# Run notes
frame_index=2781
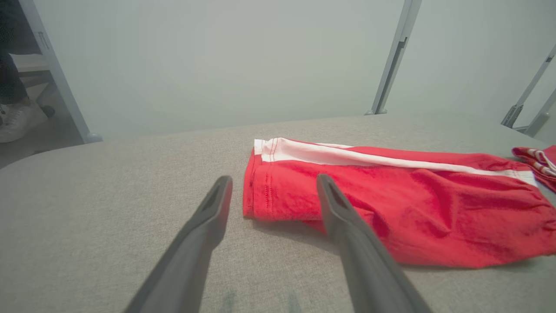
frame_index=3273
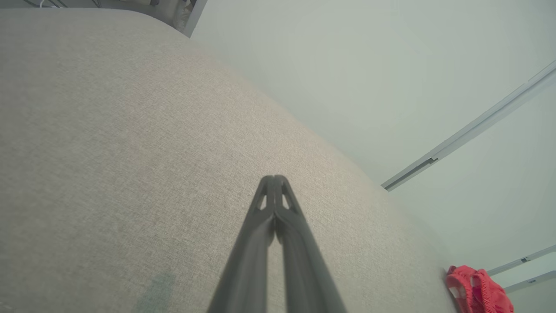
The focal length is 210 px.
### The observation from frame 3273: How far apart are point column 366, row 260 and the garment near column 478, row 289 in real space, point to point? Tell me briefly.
About 28.2 centimeters apart.

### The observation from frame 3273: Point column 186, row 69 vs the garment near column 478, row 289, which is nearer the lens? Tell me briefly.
Point column 186, row 69 is in front.

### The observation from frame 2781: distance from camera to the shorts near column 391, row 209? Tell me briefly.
19.3 centimeters, roughly.

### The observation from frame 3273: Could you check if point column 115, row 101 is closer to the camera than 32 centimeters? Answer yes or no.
yes

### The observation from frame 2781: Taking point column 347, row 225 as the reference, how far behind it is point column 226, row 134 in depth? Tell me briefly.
Around 29.3 centimeters, I think.

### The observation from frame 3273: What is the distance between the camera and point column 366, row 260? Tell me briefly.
I'd say 28.7 centimeters.

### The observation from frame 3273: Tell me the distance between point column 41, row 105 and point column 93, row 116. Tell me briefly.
I get 3.5 centimeters.

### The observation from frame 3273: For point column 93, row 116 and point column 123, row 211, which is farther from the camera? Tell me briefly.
That's point column 93, row 116.

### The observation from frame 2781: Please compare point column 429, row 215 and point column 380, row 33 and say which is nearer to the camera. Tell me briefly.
Point column 429, row 215, it seems.

